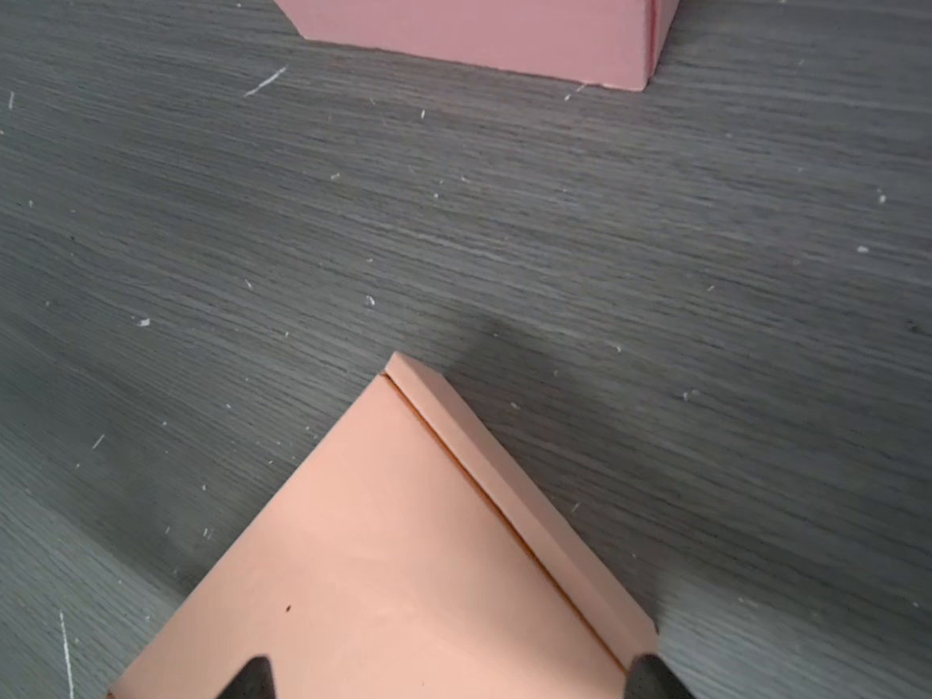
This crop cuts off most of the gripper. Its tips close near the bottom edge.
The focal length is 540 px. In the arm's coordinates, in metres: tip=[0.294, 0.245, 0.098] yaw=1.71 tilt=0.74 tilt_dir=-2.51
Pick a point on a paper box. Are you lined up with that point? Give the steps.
Paper box: pixel (443, 625)
Going straight down, the gripper lands at: (517, 621)
Gap right in the picture ≈ -0.020 m
Gap up in the picture ≈ -0.002 m
Picture right, in the arm's axes = (cos(yaw), sin(yaw)) = (cos(1.71), sin(1.71)) = (-0.139, 0.990)
Picture up, in the arm's axes = (-sin(yaw), cos(yaw)) = (-0.990, -0.139)
Move = gap right * picture right + gap up * picture up = -0.020 * (-0.139, 0.990) + (-0.002) * (-0.990, -0.139) = (0.005, -0.020) m
New position = tip + move = (0.294, 0.245) + (0.005, -0.020) = (0.299, 0.225) m
Distance to move = sqrt(0.005^2 + (-0.020)^2) = 0.021 m
Lined up (within 0.02 m)? 0.021 >= 0.02, so no
